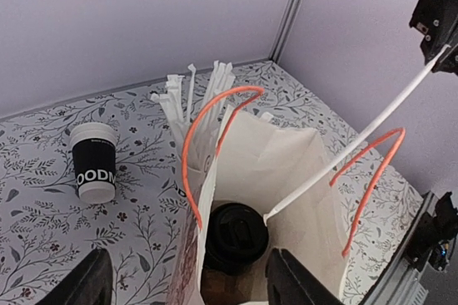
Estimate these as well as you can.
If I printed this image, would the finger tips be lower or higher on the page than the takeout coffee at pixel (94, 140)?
Lower.
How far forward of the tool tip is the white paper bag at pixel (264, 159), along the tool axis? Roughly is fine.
0.21 metres.
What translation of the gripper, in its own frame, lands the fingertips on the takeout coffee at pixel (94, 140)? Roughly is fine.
Left by 0.16 metres, down by 0.14 metres, forward by 0.34 metres.
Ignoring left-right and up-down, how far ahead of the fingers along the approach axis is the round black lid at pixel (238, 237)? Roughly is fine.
0.18 metres.
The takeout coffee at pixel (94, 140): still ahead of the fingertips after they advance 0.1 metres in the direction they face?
Yes.
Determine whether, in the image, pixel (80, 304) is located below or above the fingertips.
Below.
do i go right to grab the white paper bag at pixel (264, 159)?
Yes.
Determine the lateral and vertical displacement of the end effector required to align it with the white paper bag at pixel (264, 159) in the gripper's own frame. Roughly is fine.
Right by 0.09 metres, down by 0.09 metres.
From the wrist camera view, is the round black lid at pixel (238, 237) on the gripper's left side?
No.
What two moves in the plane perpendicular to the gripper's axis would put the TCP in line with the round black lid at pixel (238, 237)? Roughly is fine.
Right by 0.06 metres, down by 0.19 metres.
